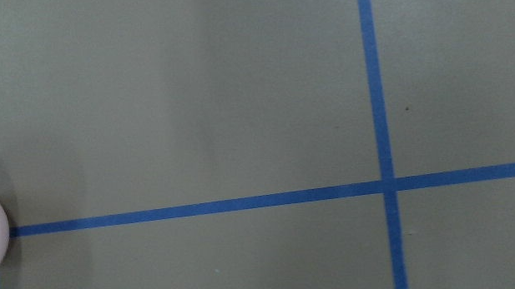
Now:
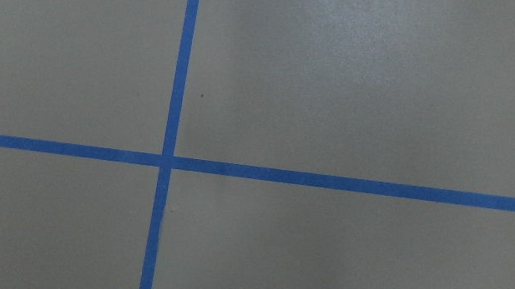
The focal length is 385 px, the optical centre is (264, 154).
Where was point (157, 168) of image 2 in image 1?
[381, 195]
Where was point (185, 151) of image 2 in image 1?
[405, 171]
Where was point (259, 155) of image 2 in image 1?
[490, 155]
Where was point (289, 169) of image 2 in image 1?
out of view
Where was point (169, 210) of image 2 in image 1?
[406, 234]
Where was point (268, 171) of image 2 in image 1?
[505, 169]
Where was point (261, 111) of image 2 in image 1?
[478, 109]
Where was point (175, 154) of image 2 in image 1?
[395, 176]
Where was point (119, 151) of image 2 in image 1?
[335, 186]
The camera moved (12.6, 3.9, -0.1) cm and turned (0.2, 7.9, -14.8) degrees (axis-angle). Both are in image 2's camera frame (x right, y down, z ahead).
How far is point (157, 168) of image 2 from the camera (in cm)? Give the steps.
Same point in image 1: (381, 195)
Lens distortion: small
Without the rotation = (381, 195) rotated by (-0.2, -7.9, 14.8) degrees = (312, 216)
Shift in x = 312 − 157 = 155 px
Pixels from centre = 312 − 264 = 48 px
Depth = (focal length × move right − pixels from centre × move ahead) ÷ shift = (385 × 12.6 − 48 × (-0.1)) ÷ 155 = (4851 − (-4.8)) ÷ 155 = 4855.8 ÷ 155 = 31.3 cm
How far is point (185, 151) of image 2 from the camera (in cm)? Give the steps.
Same point in image 1: (405, 171)
Lens distortion: small
Without the rotation = (405, 171) rotated by (-0.2, -7.9, 14.8) degrees = (339, 199)
Shift in x = 339 − 185 = 154 px
Pixels from centre = 339 − 264 = 75 px
Depth = (focal length × move right − pixels from centre × move ahead) ÷ shift = (385 × 12.6 − 75 × (-0.1)) ÷ 154 = (4851 − (-7.5)) ÷ 154 = 4858.5 ÷ 154 = 31.5 cm
